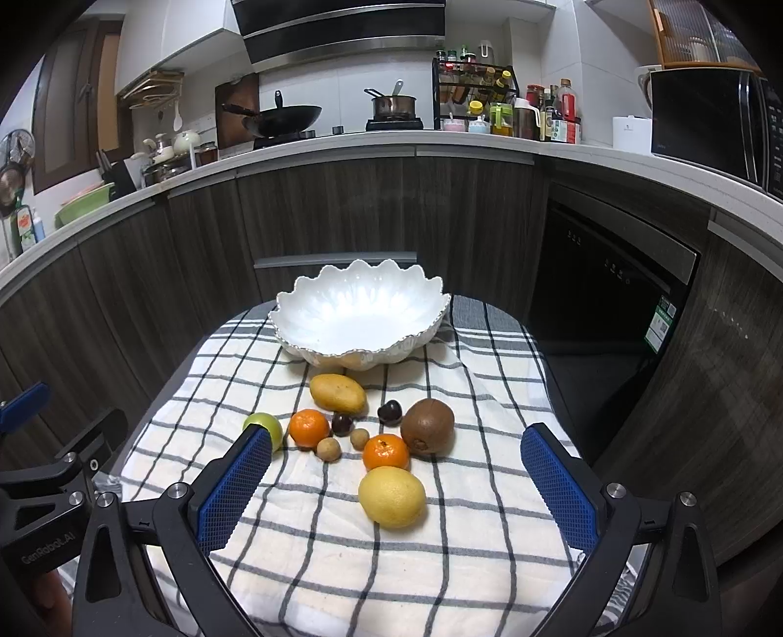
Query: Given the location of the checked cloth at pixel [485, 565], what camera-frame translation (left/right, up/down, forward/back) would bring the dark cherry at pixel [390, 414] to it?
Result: 3 inches to the right, 4 inches down and 5 inches back
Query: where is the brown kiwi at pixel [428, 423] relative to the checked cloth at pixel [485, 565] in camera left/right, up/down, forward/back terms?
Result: 2 inches to the left, 5 inches up and 4 inches forward
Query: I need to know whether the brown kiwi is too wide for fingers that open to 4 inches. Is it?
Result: no
